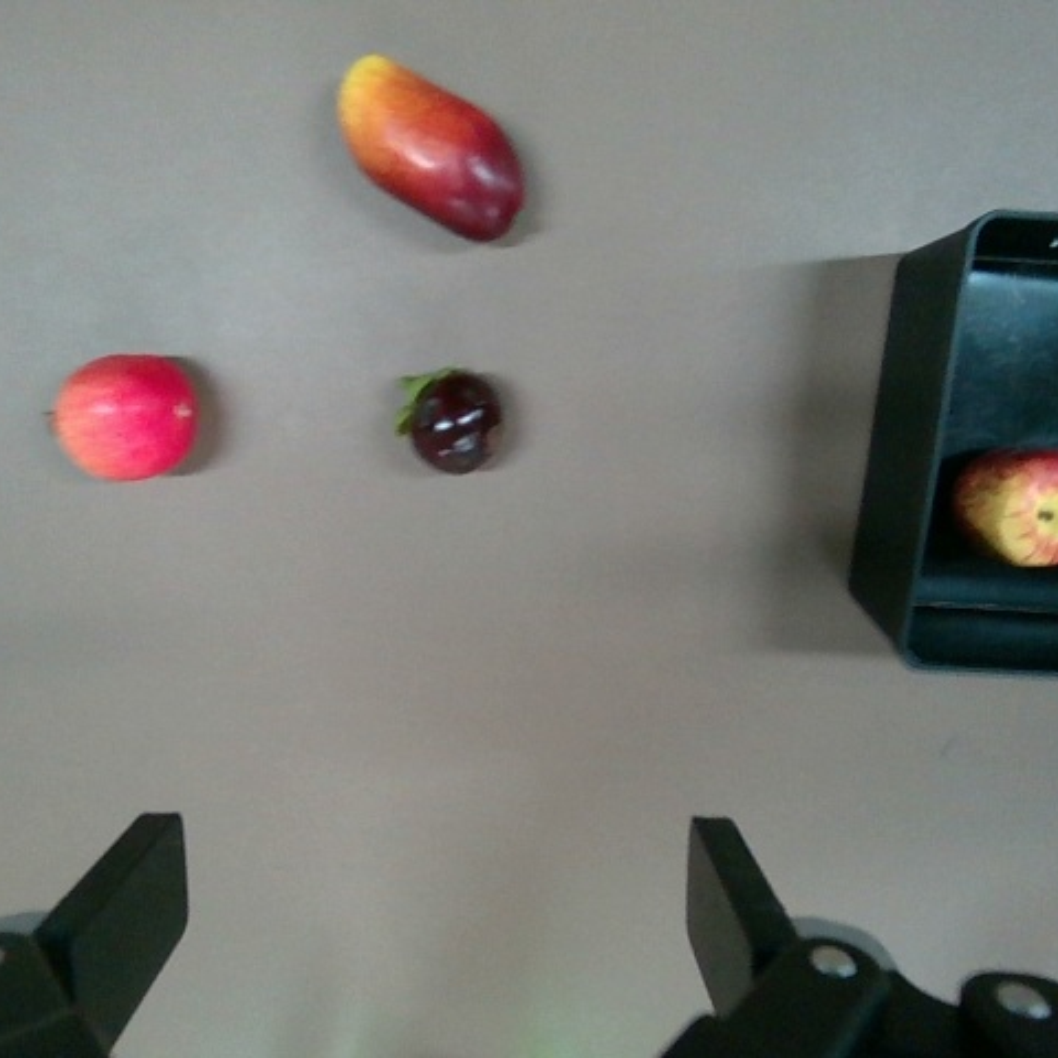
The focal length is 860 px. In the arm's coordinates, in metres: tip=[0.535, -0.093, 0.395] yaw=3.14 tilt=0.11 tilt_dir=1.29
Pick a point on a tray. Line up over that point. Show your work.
Tray: at (891, 461)
Spot straight below the gripper: (492, 514)
Offset right in the picture ≈ 0.239 m
Offset up in the picture ≈ 0.035 m
Picture right, in the arm's axes = (cos(yaw), sin(yaw)) = (cos(3.14), sin(3.14)) = (-1.000, 0.002)
Picture up, in the arm's axes = (-sin(yaw), cos(yaw)) = (-0.002, -1.000)
Move = offset right × picture right + offset up × picture up = 0.239 × (-1.000, 0.002) + 0.035 × (-0.002, -1.000) = (-0.239, -0.035) m
Target = tip + move = (0.535, -0.093) + (-0.239, -0.035) = (0.296, -0.128) m
Distance to move = √((-0.239)² + (-0.035)²) = 0.242 m
Lined up already (within 0.02 m)? 0.242 ≥ 0.02, so no
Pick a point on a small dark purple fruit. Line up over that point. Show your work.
Small dark purple fruit: at (452, 419)
Spot straight below the gripper: (492, 514)
Offset right in the picture ≈ -0.020 m
Offset up in the picture ≈ 0.065 m
Picture right, in the arm's axes = (cos(yaw), sin(yaw)) = (cos(3.14), sin(3.14)) = (-1.000, 0.002)
Picture up, in the arm's axes = (-sin(yaw), cos(yaw)) = (-0.002, -1.000)
Move = offset right × picture right + offset up × picture up = -0.020 × (-1.000, 0.002) + 0.065 × (-0.002, -1.000) = (0.020, -0.065) m
Target = tip + move = (0.535, -0.093) + (0.020, -0.065) = (0.555, -0.158) m
Distance to move = √(0.020² + (-0.065)²) = 0.068 m
Lined up already (within 0.02 m)? 0.068 ≥ 0.02, so no
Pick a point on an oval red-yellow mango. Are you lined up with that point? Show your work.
Oval red-yellow mango: at (433, 146)
Spot straight below the gripper: (492, 514)
Offset right in the picture ≈ -0.026 m
Offset up in the picture ≈ 0.213 m
Picture right, in the arm's axes = (cos(yaw), sin(yaw)) = (cos(3.14), sin(3.14)) = (-1.000, 0.002)
Picture up, in the arm's axes = (-sin(yaw), cos(yaw)) = (-0.002, -1.000)
Move = offset right × picture right + offset up × picture up = -0.026 × (-1.000, 0.002) + 0.213 × (-0.002, -1.000) = (0.026, -0.213) m
Target = tip + move = (0.535, -0.093) + (0.026, -0.213) = (0.561, -0.306) m
Distance to move = √(0.026² + (-0.213)²) = 0.215 m
Lined up (within 0.02 m)? 0.215 ≥ 0.02, so no
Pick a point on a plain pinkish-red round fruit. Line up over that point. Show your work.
Plain pinkish-red round fruit: at (124, 415)
Spot straight below the gripper: (492, 514)
Offset right in the picture ≈ -0.207 m
Offset up in the picture ≈ 0.073 m
Picture right, in the arm's axes = (cos(yaw), sin(yaw)) = (cos(3.14), sin(3.14)) = (-1.000, 0.002)
Picture up, in the arm's axes = (-sin(yaw), cos(yaw)) = (-0.002, -1.000)
Move = offset right × picture right + offset up × picture up = -0.207 × (-1.000, 0.002) + 0.073 × (-0.002, -1.000) = (0.207, -0.073) m
Target = tip + move = (0.535, -0.093) + (0.207, -0.073) = (0.742, -0.166) m
Distance to move = √(0.207² + (-0.073)²) = 0.219 m
Lined up already (within 0.02 m)? 0.219 ≥ 0.02, so no
